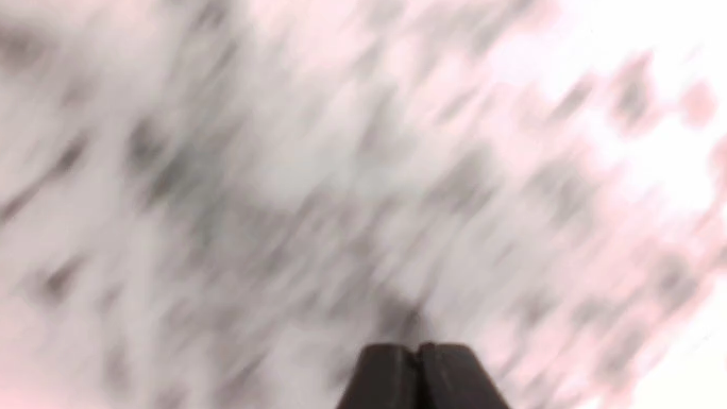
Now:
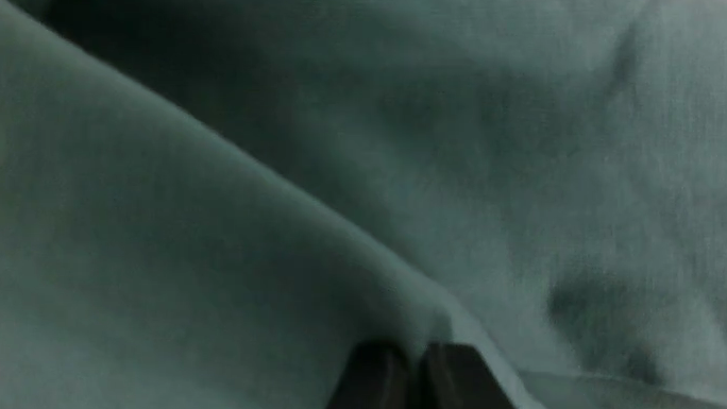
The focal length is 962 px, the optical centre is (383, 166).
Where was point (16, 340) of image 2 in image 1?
out of view
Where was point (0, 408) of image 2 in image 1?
out of view
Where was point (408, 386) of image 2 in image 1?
on the gripper
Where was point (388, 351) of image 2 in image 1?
on the gripper
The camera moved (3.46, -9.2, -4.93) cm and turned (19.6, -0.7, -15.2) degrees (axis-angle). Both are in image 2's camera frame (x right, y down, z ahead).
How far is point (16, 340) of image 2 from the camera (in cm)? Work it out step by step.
Match in image 1: out of view, so can't triangulate
Depth ≈ 16.0 cm
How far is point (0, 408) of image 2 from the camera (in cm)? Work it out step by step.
Match in image 1: out of view, so can't triangulate
Depth ≈ 16.3 cm
